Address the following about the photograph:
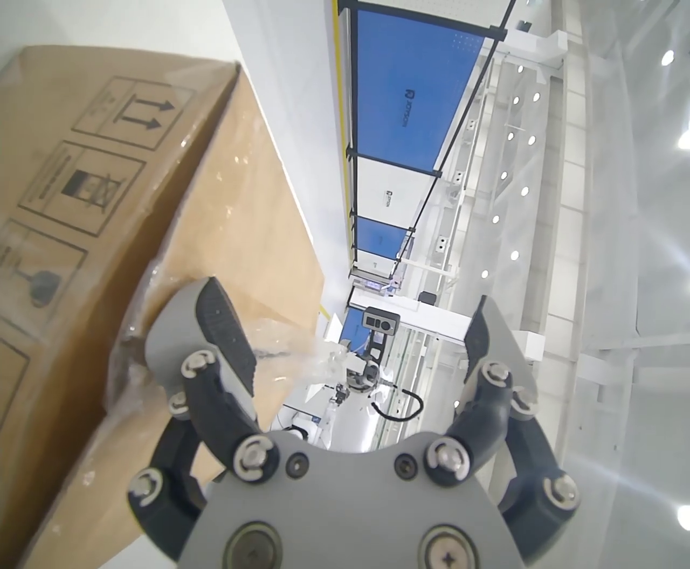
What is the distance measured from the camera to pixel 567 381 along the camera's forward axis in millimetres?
5481

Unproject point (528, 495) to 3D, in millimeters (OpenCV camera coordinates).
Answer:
(46, 55, 62)

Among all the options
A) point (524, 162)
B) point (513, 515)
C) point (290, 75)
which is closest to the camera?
point (513, 515)

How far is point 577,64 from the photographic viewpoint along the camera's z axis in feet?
17.468

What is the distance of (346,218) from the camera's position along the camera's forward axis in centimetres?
427.7

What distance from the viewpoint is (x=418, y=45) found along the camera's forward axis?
1.848 metres

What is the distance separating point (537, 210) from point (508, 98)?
3.474 meters

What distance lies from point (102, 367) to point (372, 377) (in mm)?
384

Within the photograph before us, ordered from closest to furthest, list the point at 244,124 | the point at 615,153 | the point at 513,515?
the point at 513,515 → the point at 244,124 → the point at 615,153

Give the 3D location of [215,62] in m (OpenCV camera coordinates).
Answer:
(-0.060, -0.097, 0.107)

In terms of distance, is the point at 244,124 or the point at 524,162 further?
the point at 524,162

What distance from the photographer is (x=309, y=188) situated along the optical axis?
2.435 meters

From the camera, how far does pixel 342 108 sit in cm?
246.4

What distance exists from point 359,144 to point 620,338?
19.440 feet

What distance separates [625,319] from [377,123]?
18.896 ft

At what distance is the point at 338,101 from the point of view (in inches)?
91.92

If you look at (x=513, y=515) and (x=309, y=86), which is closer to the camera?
(x=513, y=515)

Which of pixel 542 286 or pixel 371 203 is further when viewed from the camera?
pixel 542 286

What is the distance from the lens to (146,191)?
0.287ft

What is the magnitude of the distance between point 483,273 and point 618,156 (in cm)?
374.4

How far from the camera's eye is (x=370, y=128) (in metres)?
2.712

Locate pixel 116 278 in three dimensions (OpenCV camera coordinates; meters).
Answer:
(-0.079, -0.002, 0.082)

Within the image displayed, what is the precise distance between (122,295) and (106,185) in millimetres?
41
